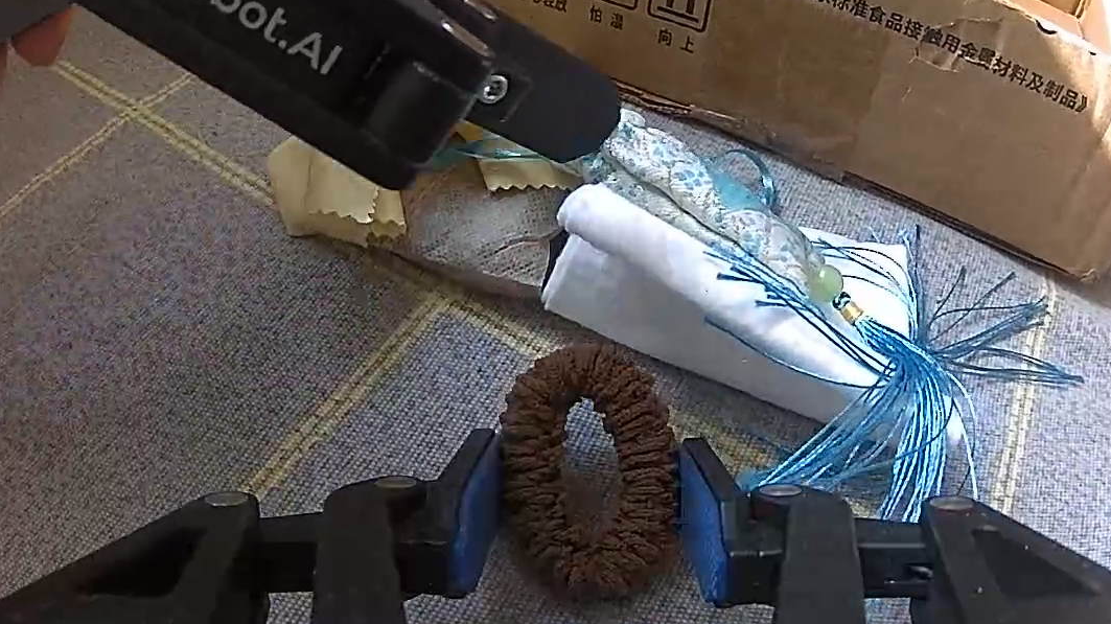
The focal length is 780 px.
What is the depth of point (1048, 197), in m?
0.210
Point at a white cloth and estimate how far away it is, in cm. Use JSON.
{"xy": [630, 278], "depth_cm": 17.6}
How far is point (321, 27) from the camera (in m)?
0.084
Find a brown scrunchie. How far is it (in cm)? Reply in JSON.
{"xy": [607, 557], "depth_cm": 13.7}
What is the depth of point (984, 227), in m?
0.230
